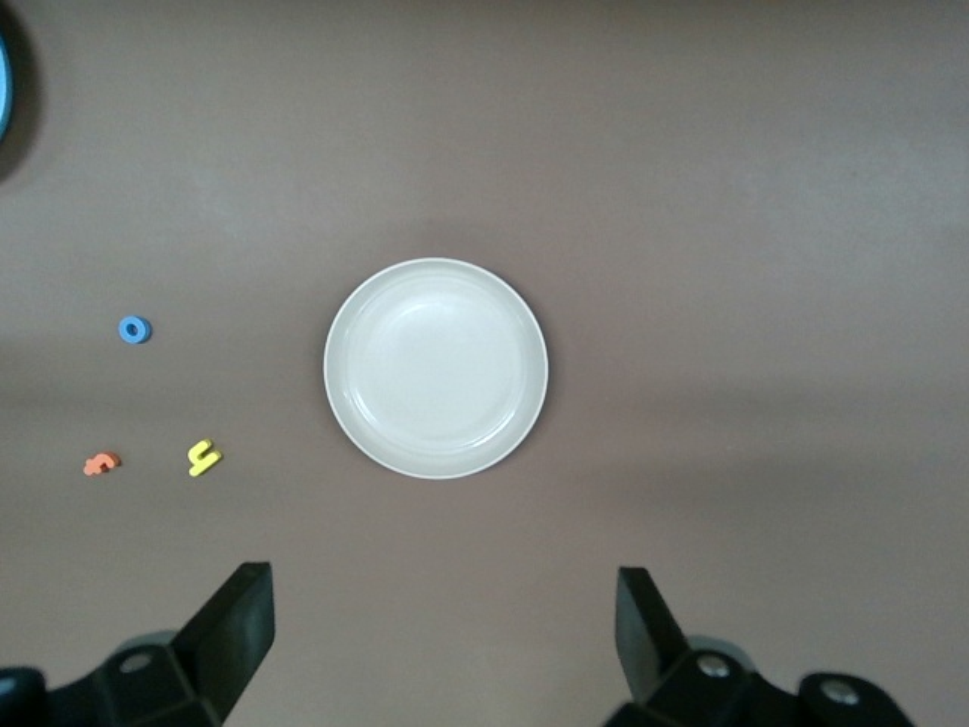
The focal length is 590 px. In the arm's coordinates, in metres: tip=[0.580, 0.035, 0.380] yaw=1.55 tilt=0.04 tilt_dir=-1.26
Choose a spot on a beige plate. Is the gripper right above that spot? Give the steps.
Beige plate: pixel (436, 368)
Where the gripper would land: (487, 378)
Offset right in the image ≈ -0.046 m
Offset up in the image ≈ 0.009 m
Image right, in the arm's axes = (cos(yaw), sin(yaw)) = (cos(1.55), sin(1.55)) = (0.021, 1.000)
Image up, in the arm's axes = (-sin(yaw), cos(yaw)) = (-1.000, 0.021)
Move = offset right × image right + offset up × image up = -0.046 × (0.021, 1.000) + 0.009 × (-1.000, 0.021) = (-0.010, -0.046) m
New position = tip + move = (0.580, 0.035) + (-0.010, -0.046) = (0.570, -0.011) m
Length of the move = √((-0.010)² + (-0.046)²) = 0.047 m
Lined up (within 0.02 m)? 0.047 ≥ 0.02, so no
